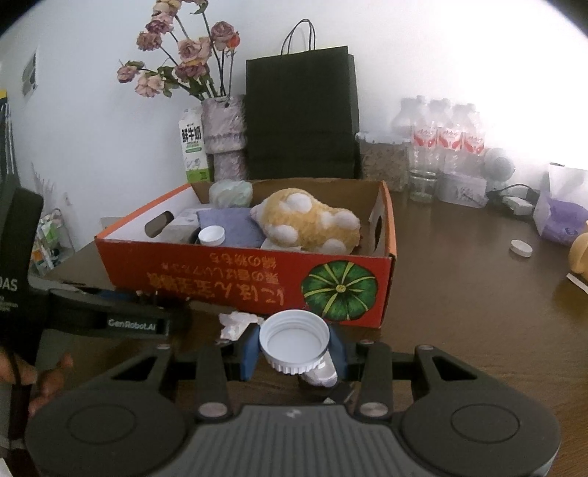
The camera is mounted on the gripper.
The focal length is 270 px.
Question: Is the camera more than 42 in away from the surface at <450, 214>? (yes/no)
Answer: no

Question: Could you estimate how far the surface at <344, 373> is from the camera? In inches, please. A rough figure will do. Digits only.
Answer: 4

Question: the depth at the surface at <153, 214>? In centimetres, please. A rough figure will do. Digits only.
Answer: 36

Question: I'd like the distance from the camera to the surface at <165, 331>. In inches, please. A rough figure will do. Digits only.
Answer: 7

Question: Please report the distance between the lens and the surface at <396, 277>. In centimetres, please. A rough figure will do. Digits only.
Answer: 29

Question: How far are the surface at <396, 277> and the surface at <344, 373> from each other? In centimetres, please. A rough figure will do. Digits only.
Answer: 22

